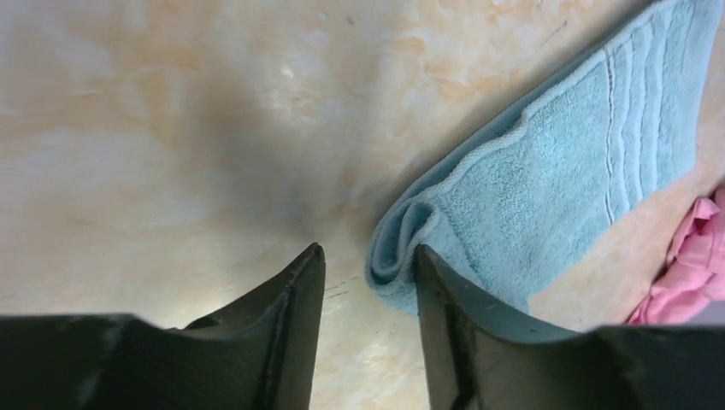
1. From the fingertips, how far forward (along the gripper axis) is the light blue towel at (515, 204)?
1.8 inches.
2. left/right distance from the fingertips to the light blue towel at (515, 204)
Right by 3.1 inches.
